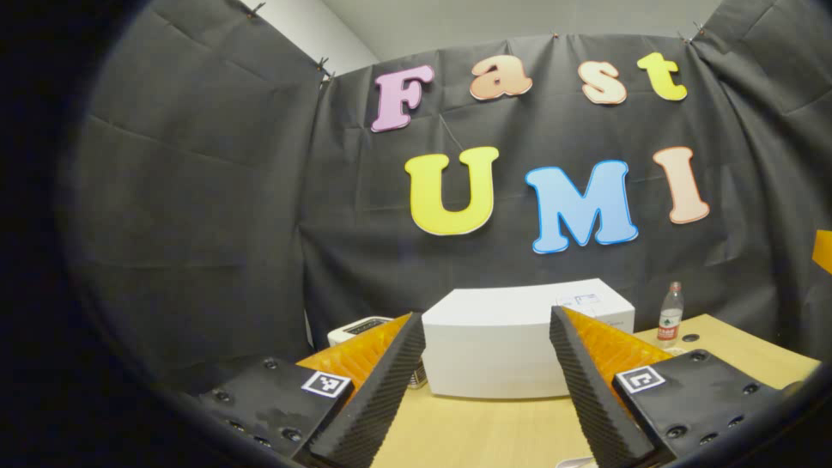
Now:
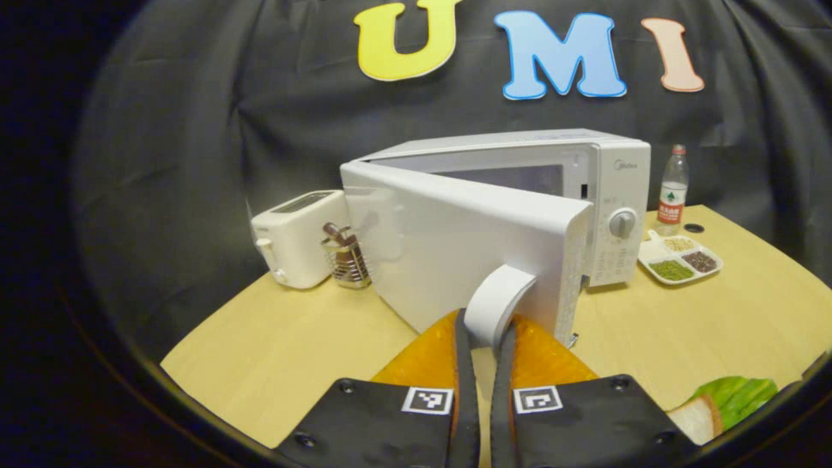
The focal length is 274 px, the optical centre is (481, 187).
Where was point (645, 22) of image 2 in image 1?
[656, 157]
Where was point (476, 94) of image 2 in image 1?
[511, 247]
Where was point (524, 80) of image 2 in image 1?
[550, 236]
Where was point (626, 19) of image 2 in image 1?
[639, 156]
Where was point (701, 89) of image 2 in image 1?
[706, 215]
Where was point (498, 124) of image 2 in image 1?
[529, 276]
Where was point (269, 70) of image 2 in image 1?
[327, 199]
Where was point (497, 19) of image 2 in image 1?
[527, 177]
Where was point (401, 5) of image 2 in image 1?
[445, 158]
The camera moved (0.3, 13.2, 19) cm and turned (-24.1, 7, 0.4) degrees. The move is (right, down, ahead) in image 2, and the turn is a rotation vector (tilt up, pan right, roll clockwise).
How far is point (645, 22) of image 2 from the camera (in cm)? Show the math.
In image 1: (656, 157)
Lens distortion: too large to triangulate
Depth by eye ≈ 61.9 cm
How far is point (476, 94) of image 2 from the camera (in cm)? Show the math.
In image 1: (511, 247)
Lens distortion: too large to triangulate
Depth by eye ≈ 70.3 cm
